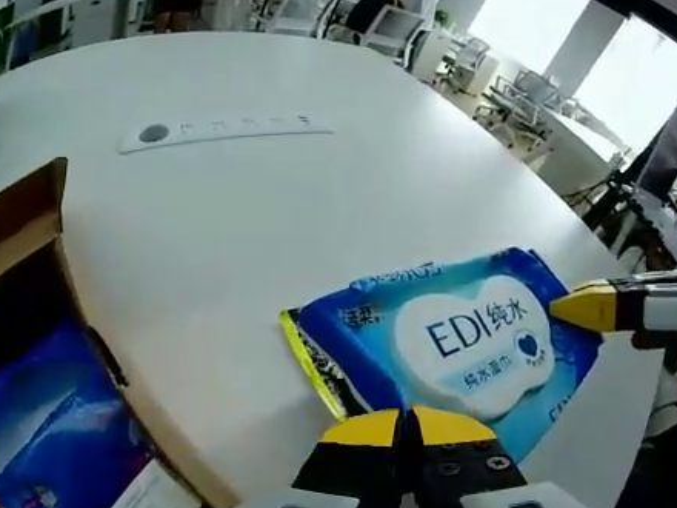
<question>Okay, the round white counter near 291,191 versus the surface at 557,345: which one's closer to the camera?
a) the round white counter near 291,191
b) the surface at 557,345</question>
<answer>b) the surface at 557,345</answer>
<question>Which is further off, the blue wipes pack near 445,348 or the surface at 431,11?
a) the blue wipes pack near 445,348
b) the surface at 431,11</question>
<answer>b) the surface at 431,11</answer>
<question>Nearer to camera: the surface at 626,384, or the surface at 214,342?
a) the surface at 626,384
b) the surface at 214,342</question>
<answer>b) the surface at 214,342</answer>
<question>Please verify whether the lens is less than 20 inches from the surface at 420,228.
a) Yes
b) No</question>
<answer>a) Yes</answer>
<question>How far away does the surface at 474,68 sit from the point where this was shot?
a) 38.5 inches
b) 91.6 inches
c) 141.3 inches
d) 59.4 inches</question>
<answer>c) 141.3 inches</answer>
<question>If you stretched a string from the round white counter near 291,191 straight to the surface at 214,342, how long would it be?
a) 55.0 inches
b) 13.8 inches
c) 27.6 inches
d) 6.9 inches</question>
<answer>d) 6.9 inches</answer>
